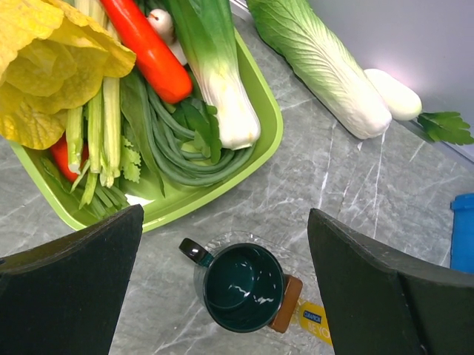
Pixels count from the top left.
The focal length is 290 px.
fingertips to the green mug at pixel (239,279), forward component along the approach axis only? 2.2in
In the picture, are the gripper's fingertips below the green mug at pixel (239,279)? no
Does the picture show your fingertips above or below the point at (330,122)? below
